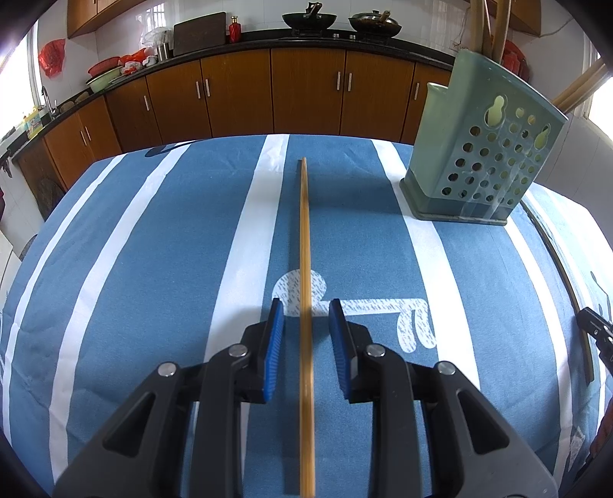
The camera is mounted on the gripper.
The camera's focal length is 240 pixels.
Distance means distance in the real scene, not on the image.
- pixel (283, 423) distance from pixel (362, 210): 15.8 cm
- pixel (339, 311) distance from pixel (269, 405): 5.8 cm
- pixel (466, 299) distance from pixel (359, 108): 125.3 cm
- nearer the camera, pixel (466, 299) or pixel (283, 423): pixel (283, 423)
